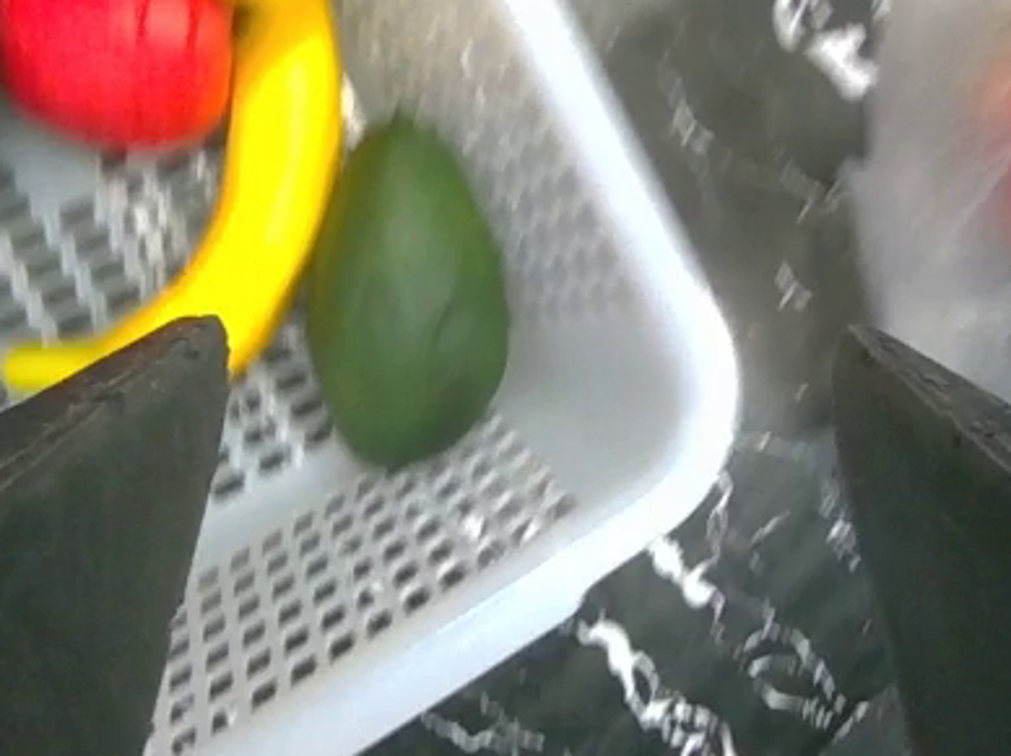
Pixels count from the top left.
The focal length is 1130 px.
If a gripper meant to grasp the rightmost of the red ball or the avocado in the image slipped onto the other one, which did it end up grasping? Answer: The red ball
To tow the red ball toward the nearer side edge of the picture, do you pull it right? Answer: No
If the gripper were lined up over the avocado but meant to reach the banana, which way should it shift in the image, right or left? Answer: Left
If air were blown at the banana from the outside inward toward the photo's middle, which way would the banana be pushed, right or left? Answer: Right
